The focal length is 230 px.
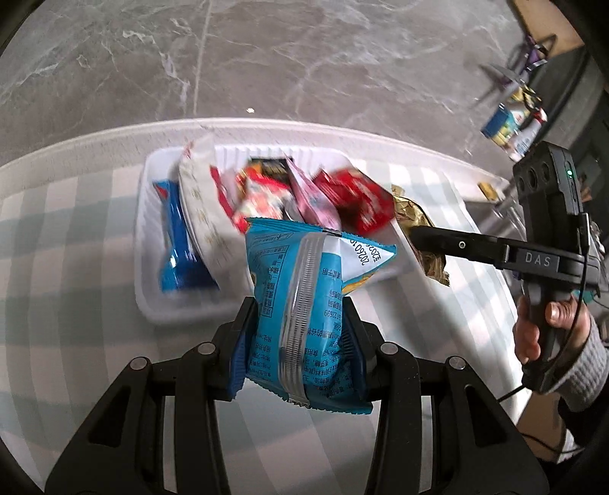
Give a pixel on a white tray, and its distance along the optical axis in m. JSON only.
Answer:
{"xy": [147, 267], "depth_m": 0.190}

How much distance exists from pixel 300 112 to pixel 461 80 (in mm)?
365

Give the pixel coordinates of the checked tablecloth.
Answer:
(69, 324)

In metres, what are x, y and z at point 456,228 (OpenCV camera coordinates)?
(0.365, -0.042, 0.454)

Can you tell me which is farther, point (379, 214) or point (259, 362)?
point (379, 214)

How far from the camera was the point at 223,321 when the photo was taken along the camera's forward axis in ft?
0.698

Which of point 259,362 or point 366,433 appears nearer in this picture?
point 259,362

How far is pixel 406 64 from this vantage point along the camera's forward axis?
26.8 cm

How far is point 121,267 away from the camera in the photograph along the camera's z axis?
0.656 feet

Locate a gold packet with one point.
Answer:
[414,221]

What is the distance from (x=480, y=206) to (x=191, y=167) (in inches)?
39.59

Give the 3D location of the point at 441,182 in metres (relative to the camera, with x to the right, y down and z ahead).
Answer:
(0.379, -0.170, 0.525)

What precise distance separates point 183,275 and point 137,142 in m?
0.201

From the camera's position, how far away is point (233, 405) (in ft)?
0.562

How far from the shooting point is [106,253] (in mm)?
199

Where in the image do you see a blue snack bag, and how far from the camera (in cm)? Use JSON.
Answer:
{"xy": [308, 305], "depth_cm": 9.1}

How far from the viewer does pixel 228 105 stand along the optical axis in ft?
0.872

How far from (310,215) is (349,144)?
0.207m

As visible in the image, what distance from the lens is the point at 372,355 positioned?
2.92 inches

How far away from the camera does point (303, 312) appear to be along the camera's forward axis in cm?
9.1

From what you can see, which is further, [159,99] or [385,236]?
[385,236]
